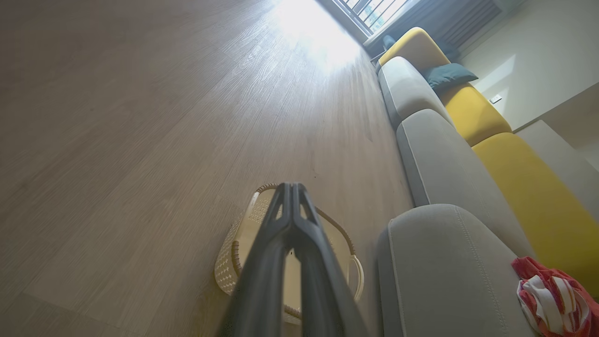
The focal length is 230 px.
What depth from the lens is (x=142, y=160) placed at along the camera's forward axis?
0.524 m

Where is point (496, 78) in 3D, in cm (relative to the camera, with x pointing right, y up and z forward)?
(212.1, 89.0, 234.9)

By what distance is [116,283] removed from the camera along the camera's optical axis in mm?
378

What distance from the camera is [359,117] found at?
5.176ft

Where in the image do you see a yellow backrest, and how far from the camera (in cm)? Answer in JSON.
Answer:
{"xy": [529, 186], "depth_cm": 133.1}

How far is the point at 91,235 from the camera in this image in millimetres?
392

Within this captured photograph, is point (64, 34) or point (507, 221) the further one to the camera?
point (507, 221)

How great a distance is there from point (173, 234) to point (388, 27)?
12.013ft

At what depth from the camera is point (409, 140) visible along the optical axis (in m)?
1.587

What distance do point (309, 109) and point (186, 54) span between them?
59.7 centimetres

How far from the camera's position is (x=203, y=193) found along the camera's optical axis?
0.571 m

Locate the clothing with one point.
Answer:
(552, 295)

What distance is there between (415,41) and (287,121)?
2.310 m

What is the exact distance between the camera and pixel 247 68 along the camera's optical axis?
3.361ft

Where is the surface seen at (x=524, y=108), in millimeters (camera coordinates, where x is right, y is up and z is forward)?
(2015, 471, 1938)

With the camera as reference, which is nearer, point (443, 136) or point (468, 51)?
point (443, 136)

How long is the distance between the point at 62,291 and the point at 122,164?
25.3cm

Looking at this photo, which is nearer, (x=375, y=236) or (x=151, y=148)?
(x=151, y=148)

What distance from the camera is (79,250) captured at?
0.371 metres
